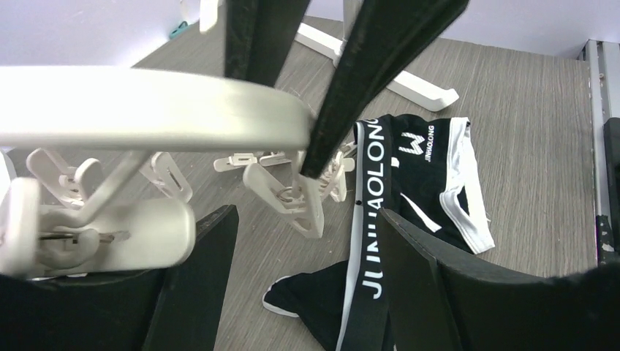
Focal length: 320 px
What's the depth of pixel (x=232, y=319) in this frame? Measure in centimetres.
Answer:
27.7 cm
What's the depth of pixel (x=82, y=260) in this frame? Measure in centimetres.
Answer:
6.6 cm
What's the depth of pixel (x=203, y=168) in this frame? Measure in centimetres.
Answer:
39.5 cm
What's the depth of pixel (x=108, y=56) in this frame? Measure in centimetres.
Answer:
54.8 cm
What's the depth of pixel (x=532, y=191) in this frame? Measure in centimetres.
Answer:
33.9 cm
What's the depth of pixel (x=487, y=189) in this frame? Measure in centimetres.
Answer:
34.5 cm
